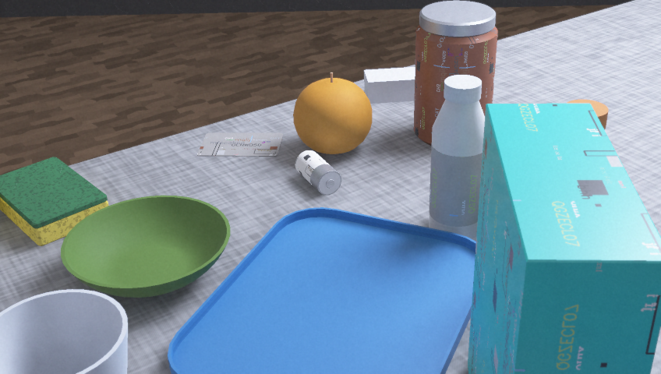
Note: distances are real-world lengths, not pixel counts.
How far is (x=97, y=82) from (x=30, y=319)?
281.9cm

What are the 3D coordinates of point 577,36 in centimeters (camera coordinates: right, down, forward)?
(34.6, -21.1, 114.4)

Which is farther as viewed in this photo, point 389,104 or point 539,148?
point 389,104

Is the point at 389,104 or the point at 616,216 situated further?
the point at 389,104

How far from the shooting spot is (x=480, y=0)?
3854 millimetres

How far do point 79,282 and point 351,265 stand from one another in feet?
0.74

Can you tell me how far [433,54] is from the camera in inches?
31.90

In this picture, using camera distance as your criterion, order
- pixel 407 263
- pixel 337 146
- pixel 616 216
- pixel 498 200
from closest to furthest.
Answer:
pixel 616 216 → pixel 498 200 → pixel 407 263 → pixel 337 146

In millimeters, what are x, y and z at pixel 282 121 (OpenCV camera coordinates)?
(-55, -75, 932)

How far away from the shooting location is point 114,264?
688 millimetres

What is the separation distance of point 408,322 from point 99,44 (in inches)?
127.63

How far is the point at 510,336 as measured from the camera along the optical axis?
38.1 cm

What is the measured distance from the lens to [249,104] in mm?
2983

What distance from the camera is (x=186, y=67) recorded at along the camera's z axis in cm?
331.8

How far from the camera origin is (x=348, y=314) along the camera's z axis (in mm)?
623

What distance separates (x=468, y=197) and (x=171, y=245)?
0.26 meters

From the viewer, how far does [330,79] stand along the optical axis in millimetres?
829
